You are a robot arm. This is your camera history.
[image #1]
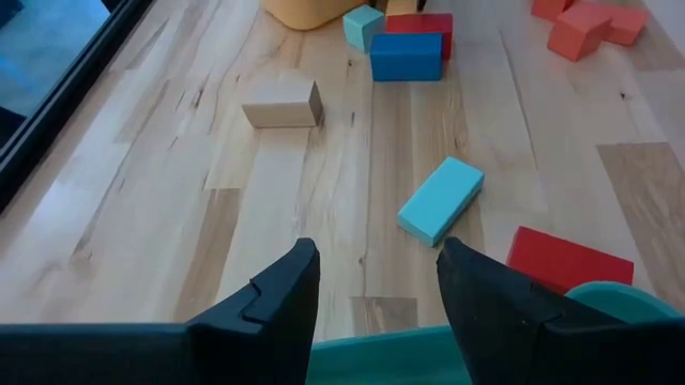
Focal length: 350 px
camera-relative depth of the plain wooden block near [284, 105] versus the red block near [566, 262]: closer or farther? farther
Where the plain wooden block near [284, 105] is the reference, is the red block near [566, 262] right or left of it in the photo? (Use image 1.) right
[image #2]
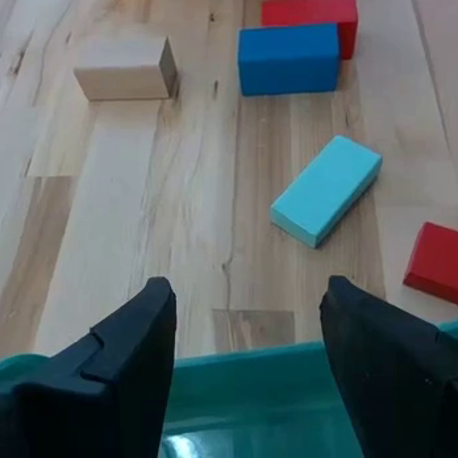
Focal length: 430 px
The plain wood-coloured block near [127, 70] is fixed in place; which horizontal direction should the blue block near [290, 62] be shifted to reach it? left
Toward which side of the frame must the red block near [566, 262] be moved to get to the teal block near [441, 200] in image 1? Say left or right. left
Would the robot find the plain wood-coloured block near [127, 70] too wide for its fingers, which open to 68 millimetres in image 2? no
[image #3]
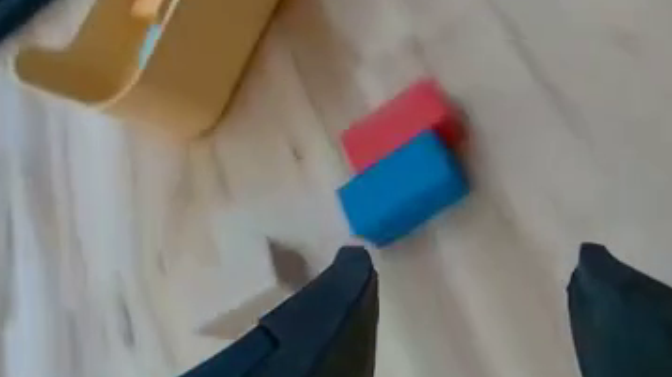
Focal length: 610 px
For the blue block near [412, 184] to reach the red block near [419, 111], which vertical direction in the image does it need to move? up
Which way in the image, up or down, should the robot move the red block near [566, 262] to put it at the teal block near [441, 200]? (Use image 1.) up
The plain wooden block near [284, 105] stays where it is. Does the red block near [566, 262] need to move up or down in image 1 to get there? up
